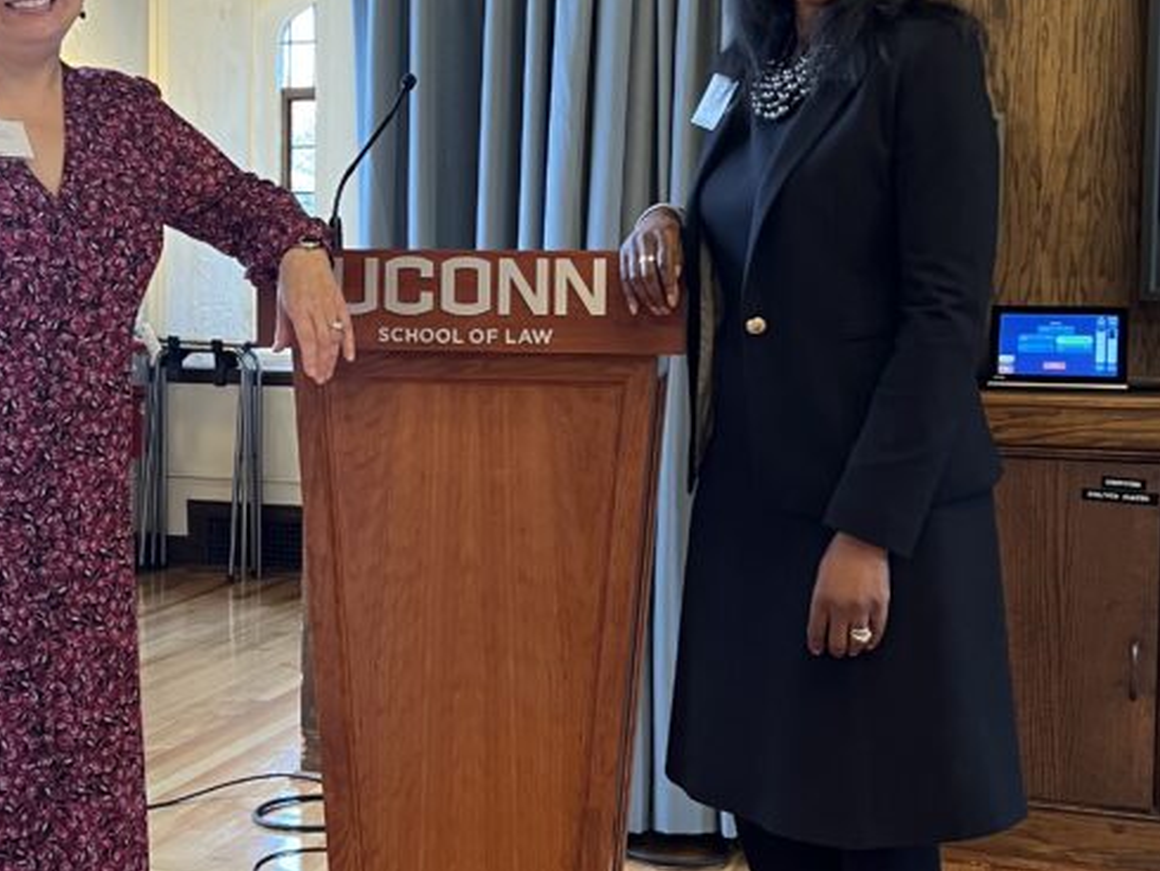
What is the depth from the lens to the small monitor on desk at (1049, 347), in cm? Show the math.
Edges: (990, 346), (1126, 349)
Actual span parallel to the image plane ≈ 26.1 cm
Span in the image = √((1126 − 990)² + (349 − 346)²) = 136 px
Focal length ≈ 1710 px
Distance = focal length × actual span / span in the image = 1710 × 26.1 / 136 = 328.2 cm
